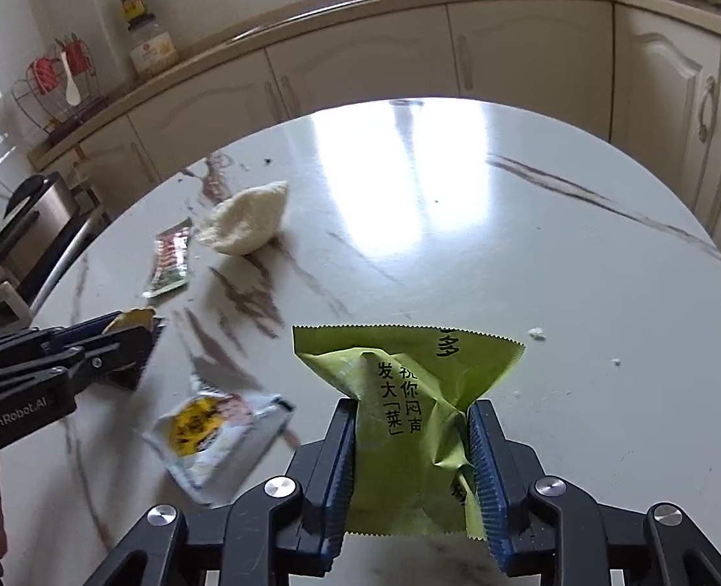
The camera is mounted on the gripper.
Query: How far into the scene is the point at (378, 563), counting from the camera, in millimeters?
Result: 110 mm.
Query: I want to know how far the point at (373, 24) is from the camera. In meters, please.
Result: 0.741 m.
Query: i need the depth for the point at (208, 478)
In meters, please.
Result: 0.140 m.
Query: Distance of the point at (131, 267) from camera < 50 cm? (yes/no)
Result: Yes.
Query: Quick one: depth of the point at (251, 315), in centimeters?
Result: 21.1 cm.
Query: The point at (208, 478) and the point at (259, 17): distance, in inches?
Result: 58.3 in.
